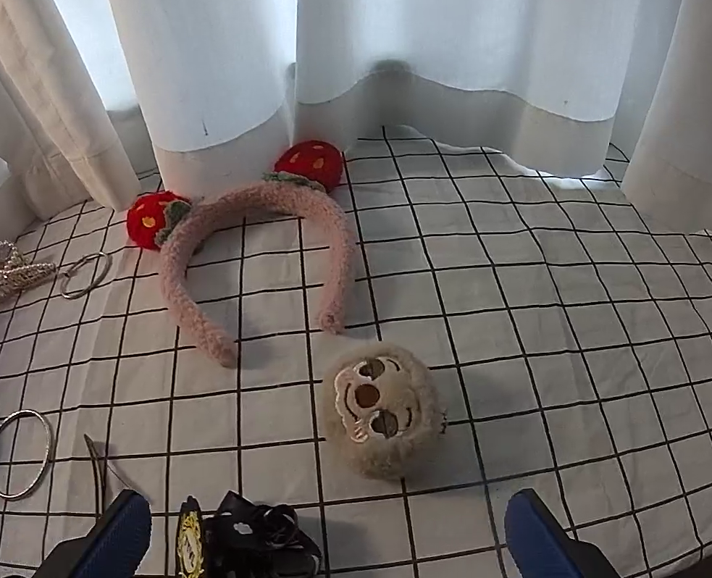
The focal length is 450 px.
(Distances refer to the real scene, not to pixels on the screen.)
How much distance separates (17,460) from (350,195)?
14.01 inches

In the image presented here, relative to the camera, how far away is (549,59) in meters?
0.341

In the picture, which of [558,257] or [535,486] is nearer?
[535,486]

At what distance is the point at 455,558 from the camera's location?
20.9 cm

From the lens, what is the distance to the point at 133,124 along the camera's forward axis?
1.271 feet

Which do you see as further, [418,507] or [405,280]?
[405,280]

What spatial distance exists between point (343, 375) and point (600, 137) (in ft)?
1.178

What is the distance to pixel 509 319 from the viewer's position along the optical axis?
0.311 m

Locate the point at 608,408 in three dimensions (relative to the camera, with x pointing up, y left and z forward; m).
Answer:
(-0.073, -0.174, 0.264)

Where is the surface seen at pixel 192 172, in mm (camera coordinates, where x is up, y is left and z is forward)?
(105, 137, 357)

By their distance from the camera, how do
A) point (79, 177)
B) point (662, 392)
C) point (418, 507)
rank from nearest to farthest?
1. point (418, 507)
2. point (662, 392)
3. point (79, 177)

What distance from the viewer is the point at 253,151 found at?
0.367 meters

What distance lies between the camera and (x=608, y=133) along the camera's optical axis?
1.290 ft

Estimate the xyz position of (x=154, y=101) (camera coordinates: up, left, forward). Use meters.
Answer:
(0.155, 0.152, 0.305)

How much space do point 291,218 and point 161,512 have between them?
25.8 centimetres

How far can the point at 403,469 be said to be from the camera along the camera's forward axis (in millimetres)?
221

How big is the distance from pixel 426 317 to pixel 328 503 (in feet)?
0.478

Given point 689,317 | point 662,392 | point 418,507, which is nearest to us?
point 418,507

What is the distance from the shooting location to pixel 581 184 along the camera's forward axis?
421 mm

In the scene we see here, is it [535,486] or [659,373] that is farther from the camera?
[659,373]

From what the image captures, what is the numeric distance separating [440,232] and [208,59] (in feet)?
0.751

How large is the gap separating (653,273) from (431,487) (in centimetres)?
28.7

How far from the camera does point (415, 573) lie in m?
0.203
